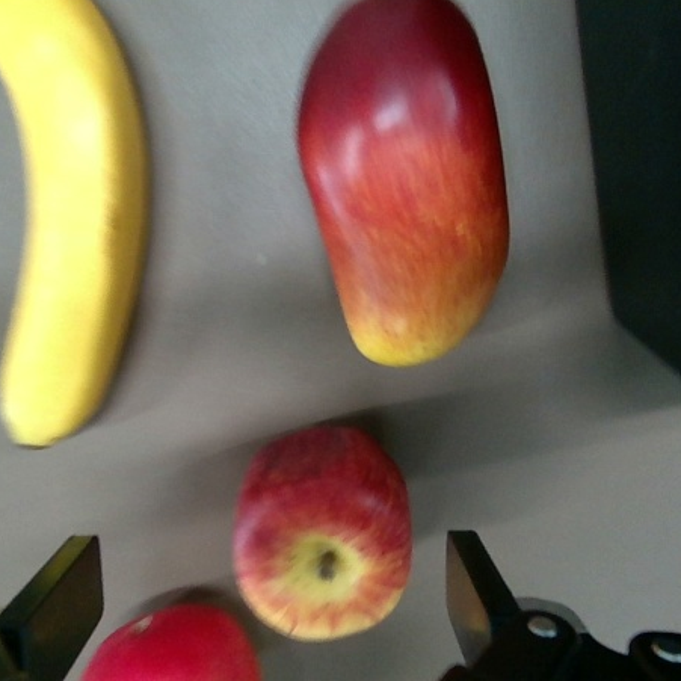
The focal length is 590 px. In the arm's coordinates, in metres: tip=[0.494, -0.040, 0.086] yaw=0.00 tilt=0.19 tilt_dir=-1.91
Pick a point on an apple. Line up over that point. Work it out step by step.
Apple: pixel (322, 551)
Spot straight below the gripper: (291, 475)
Error right in the image ≈ 0.011 m
Error up in the image ≈ -0.023 m
Image right, in the arm's axes = (cos(yaw), sin(yaw)) = (cos(0.00), sin(0.00)) = (1.000, 0.000)
Image up, in the arm's axes = (-sin(yaw), cos(yaw)) = (0.000, 1.000)
Move = error right · image right + error up · image up = 0.011 · (1.000, 0.000) + (-0.023) · (0.000, 1.000) = (0.011, -0.023) m
Target = tip + move = (0.494, -0.040) + (0.011, -0.023) = (0.505, -0.063) m
Distance to move = √(0.011² + (-0.023)²) = 0.025 m
Lined up before moving (within 0.02 m)? 0.025 ≥ 0.02, so no
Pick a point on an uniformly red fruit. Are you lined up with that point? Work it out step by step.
Uniformly red fruit: pixel (175, 648)
Spot straight below the gripper: (291, 475)
Error right in the image ≈ -0.050 m
Error up in the image ≈ -0.083 m
Image right, in the arm's axes = (cos(yaw), sin(yaw)) = (cos(0.00), sin(0.00)) = (1.000, 0.000)
Image up, in the arm's axes = (-sin(yaw), cos(yaw)) = (0.000, 1.000)
Move = error right · image right + error up · image up = -0.050 · (1.000, 0.000) + (-0.083) · (0.000, 1.000) = (-0.050, -0.083) m
Target = tip + move = (0.494, -0.040) + (-0.050, -0.083) = (0.444, -0.123) m
Distance to move = √((-0.050)² + (-0.083)²) = 0.097 m
Lined up (within 0.02 m)? 0.097 ≥ 0.02, so no
